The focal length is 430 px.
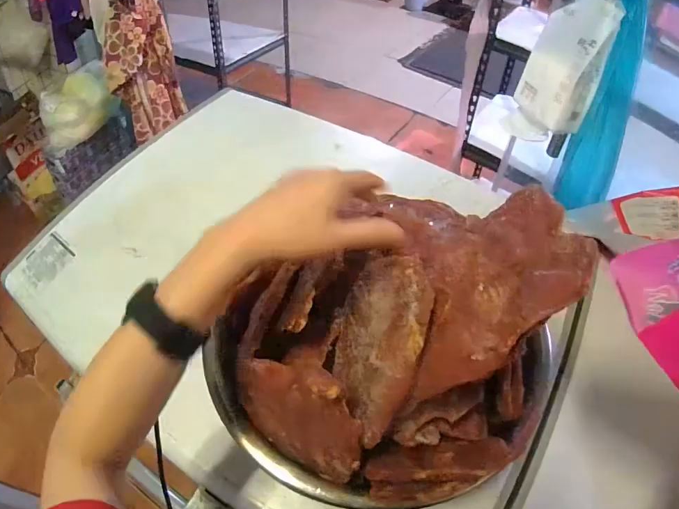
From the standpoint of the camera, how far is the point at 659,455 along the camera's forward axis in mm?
443

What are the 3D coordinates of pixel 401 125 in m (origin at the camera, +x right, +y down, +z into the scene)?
(0.338, -0.715, 2.286)

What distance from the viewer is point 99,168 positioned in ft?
5.475

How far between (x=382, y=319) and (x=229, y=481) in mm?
288

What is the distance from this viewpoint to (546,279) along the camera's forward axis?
310mm

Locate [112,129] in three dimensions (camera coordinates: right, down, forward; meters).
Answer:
(-0.999, -0.559, 1.644)

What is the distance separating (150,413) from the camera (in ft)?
0.823

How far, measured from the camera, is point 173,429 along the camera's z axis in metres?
0.476

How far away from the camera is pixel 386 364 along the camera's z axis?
1.039ft

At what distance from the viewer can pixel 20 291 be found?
0.611m

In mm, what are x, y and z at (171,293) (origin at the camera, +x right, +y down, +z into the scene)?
(-111, 24, 267)

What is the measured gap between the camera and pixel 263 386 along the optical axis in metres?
0.343

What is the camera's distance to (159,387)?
0.257 meters
